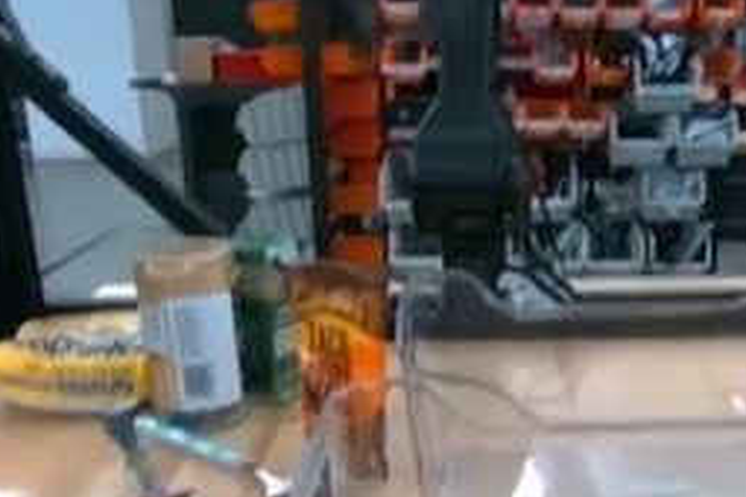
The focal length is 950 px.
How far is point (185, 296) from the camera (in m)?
0.56
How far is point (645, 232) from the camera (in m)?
2.37
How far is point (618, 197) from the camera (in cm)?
236.3
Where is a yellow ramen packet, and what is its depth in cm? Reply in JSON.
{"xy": [68, 366], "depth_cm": 60.0}
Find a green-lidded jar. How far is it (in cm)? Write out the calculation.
Pixel: (264, 325)
Edge pixels: (266, 235), (266, 396)
Size in pixels = 396 - 235 = 161 px
Physical size: about 10.6 cm
Distance = focal length * physical size / size in pixels = 950 * 10.6 / 161 = 62.5 cm
